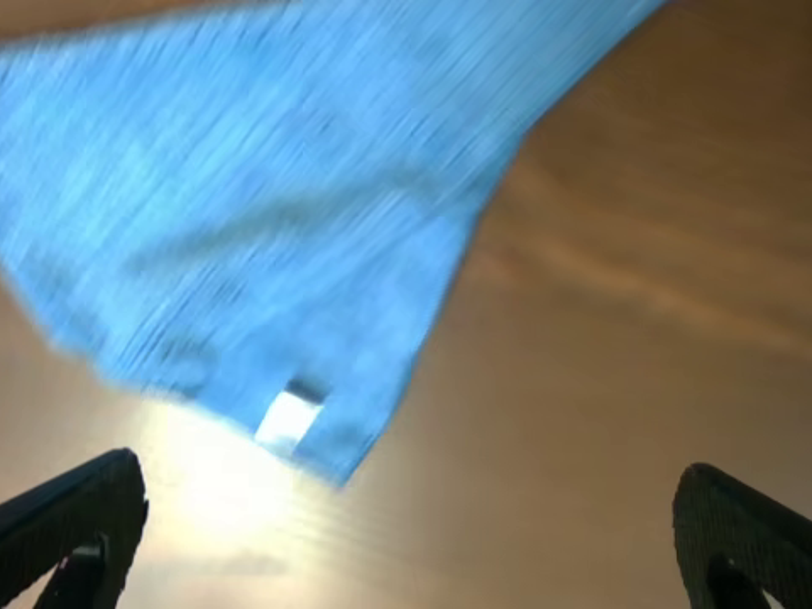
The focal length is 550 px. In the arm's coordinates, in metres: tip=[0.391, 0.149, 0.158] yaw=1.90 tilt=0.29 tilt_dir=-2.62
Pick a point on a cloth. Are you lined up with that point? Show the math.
Cloth: at (213, 171)
Going straight down, the gripper lands at: (428, 324)
Error right in the image ≈ -0.100 m
Error up in the image ≈ 0.071 m
Image right, in the arm's axes = (cos(yaw), sin(yaw)) = (cos(1.90), sin(1.90)) = (-0.323, 0.946)
Image up, in the arm's axes = (-sin(yaw), cos(yaw)) = (-0.946, -0.323)
Move = error right × image right + error up × image up = -0.100 × (-0.323, 0.946) + 0.071 × (-0.946, -0.323) = (-0.035, -0.118) m
Target = tip + move = (0.391, 0.149) + (-0.035, -0.118) = (0.356, 0.031) m
Length of the move = √((-0.035)² + (-0.118)²) = 0.123 m
Lined up (within 0.02 m)? 0.123 ≥ 0.02, so no
